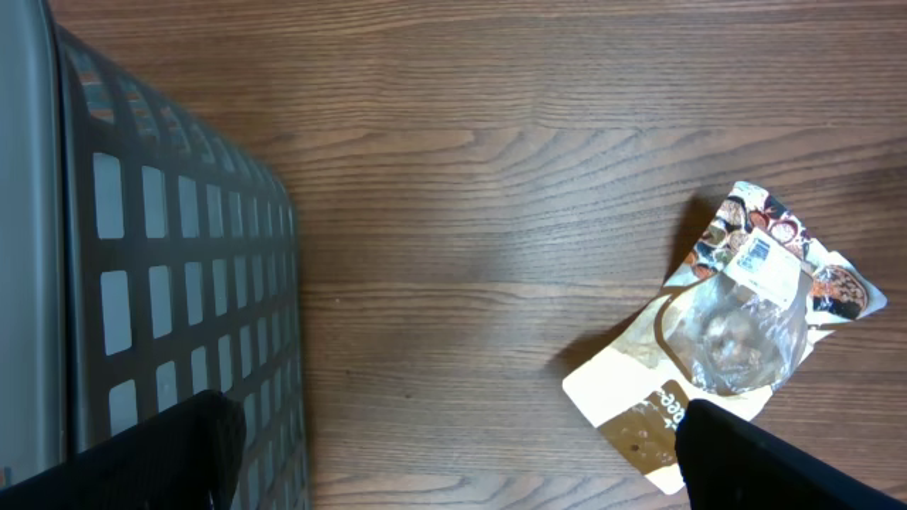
[INFO] the snack bag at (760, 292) distance (gripper tips): 11.0 in
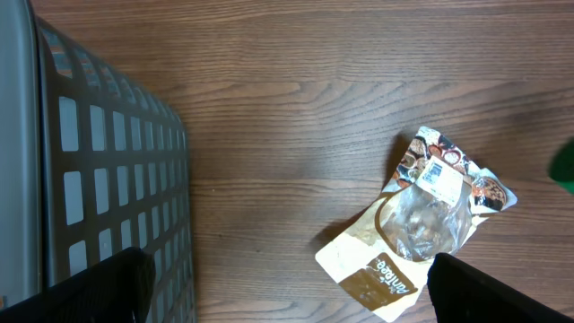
[INFO] the snack bag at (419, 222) distance (gripper tips): 11.3 in
